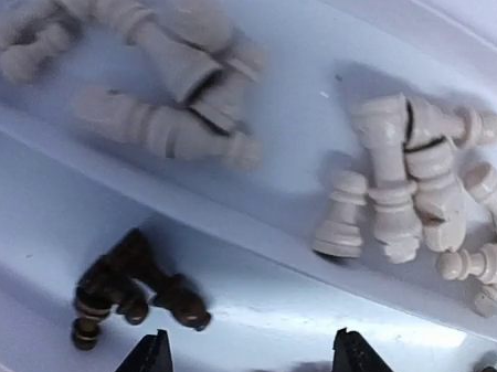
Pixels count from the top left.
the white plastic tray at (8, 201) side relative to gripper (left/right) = left
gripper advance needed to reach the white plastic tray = 5.3 centimetres
